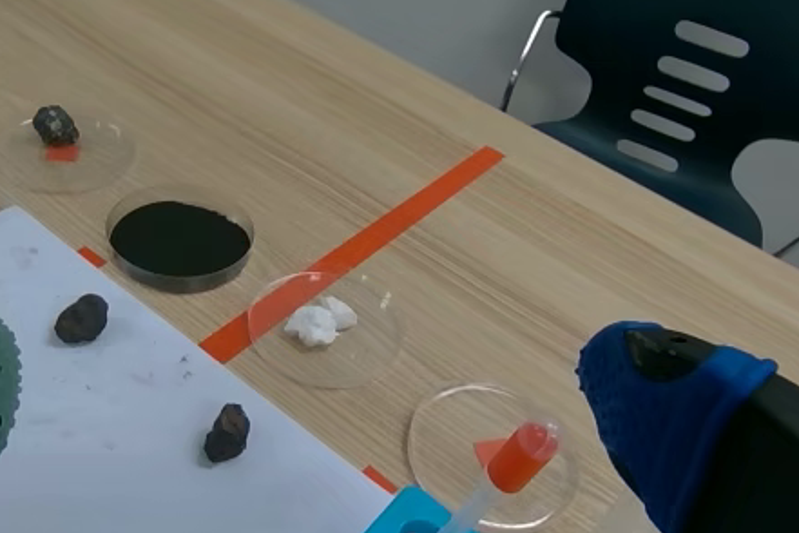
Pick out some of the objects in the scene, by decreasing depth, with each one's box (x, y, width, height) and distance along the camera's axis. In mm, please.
- dark rock: [33, 105, 47, 42], 477 mm
- clear petri dish: [107, 185, 148, 109], 443 mm
- black powder: [109, 201, 143, 76], 443 mm
- white cotton ball: [321, 296, 38, 36], 422 mm
- clear petri dish: [248, 272, 156, 116], 417 mm
- white cotton ball: [284, 306, 53, 40], 407 mm
- dark rock: [54, 294, 55, 50], 371 mm
- dark rock: [203, 404, 47, 58], 342 mm

